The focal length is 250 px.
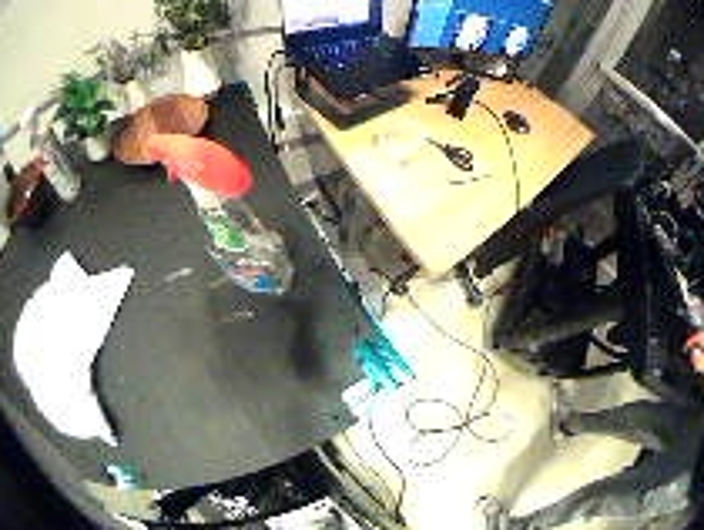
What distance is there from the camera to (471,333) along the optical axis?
1244 mm

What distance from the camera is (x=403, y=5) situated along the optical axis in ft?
1.921

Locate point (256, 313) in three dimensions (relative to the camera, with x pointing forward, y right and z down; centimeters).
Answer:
(40.3, -14.9, 8.1)

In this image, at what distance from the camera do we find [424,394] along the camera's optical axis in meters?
1.136

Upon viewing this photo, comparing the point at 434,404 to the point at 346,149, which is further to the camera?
the point at 434,404

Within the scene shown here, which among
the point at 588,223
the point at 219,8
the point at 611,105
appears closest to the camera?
the point at 219,8

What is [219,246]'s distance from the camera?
273mm

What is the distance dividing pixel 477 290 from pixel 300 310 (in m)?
1.181

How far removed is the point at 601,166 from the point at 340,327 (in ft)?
2.582

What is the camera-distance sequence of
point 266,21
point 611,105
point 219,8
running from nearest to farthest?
point 219,8
point 266,21
point 611,105

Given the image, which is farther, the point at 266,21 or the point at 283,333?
the point at 266,21

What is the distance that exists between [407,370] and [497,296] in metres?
1.197

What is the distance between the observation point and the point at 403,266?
1.309 meters

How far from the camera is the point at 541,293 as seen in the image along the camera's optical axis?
1111 mm

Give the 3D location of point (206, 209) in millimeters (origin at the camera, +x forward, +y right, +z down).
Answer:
(215, -135, -42)

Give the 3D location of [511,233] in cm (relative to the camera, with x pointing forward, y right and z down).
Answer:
(66.2, 47.3, -7.1)

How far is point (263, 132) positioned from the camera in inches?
21.92

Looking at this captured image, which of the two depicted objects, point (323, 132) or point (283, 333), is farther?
point (323, 132)

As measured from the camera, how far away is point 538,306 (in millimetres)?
1085

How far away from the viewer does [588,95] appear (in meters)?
0.838

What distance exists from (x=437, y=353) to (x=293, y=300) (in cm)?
101.4

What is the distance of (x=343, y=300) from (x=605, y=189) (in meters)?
0.631

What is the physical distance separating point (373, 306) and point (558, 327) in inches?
31.46
